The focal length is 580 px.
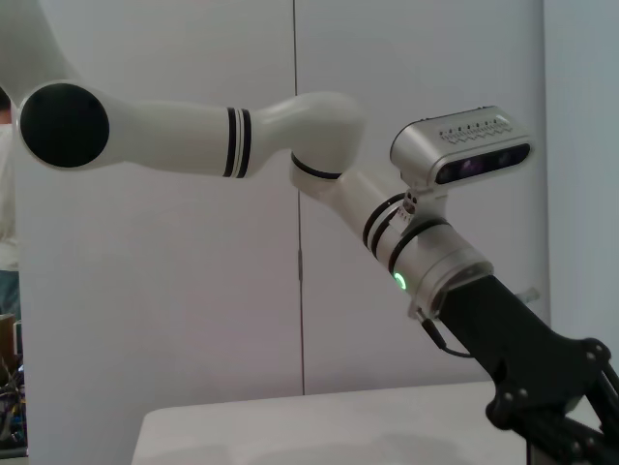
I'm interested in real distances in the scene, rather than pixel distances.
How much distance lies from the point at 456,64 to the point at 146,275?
51.0 centimetres

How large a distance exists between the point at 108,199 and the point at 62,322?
0.165 meters

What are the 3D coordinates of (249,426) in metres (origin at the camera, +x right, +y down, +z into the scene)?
(-0.077, 0.223, 0.681)

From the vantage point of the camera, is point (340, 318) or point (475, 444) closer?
point (475, 444)

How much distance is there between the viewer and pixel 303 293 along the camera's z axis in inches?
31.45

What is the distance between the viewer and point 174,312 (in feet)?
2.515

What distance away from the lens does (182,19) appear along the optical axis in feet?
2.479

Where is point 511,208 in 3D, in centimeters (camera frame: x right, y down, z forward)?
(28.1, -3.7, 84.6)

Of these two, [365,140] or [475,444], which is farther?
[365,140]

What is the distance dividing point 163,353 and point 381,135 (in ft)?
1.352

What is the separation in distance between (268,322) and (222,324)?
0.060 meters

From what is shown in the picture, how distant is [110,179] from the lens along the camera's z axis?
747 mm

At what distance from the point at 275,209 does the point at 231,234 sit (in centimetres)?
6.7

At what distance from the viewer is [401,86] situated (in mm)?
810

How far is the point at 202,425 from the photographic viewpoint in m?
0.684

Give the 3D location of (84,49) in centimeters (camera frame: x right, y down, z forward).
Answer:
(-28.8, -22.9, 73.6)

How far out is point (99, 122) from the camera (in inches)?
16.37

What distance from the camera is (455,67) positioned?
2.699ft

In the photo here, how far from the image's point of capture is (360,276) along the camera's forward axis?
0.811 m

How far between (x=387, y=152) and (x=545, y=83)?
252 millimetres
